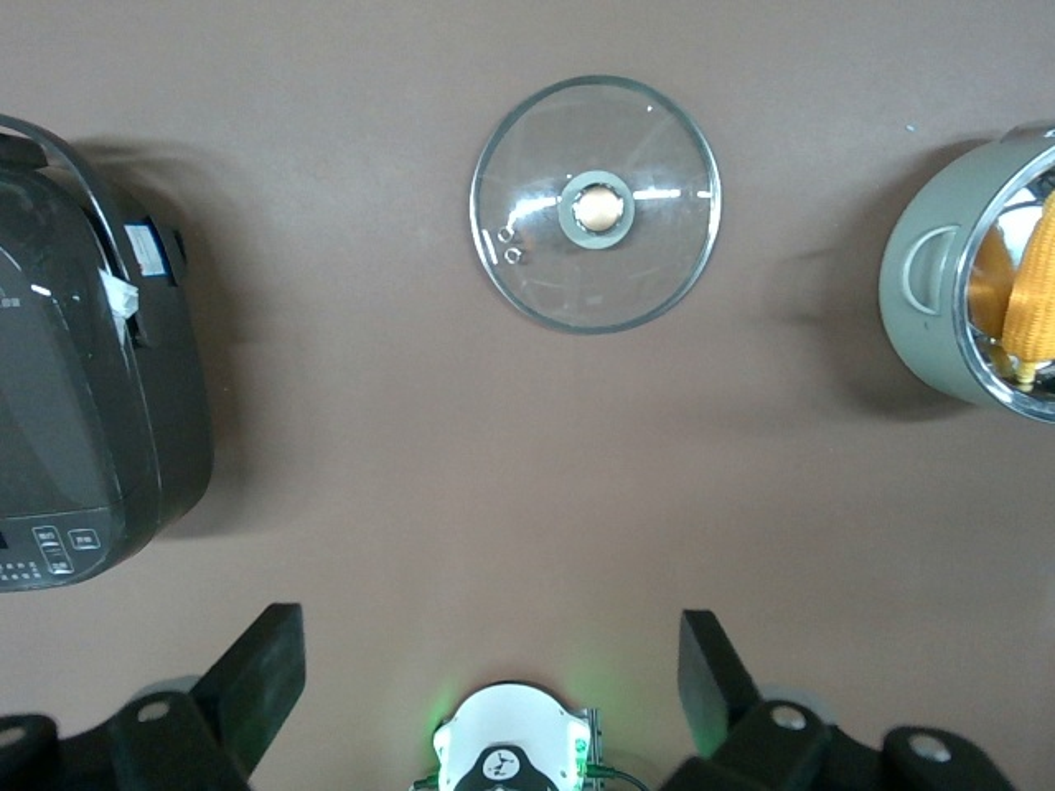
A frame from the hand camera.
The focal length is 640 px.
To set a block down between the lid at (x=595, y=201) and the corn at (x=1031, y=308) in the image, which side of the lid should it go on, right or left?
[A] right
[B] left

[A]

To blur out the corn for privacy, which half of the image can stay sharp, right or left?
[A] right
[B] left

[B]

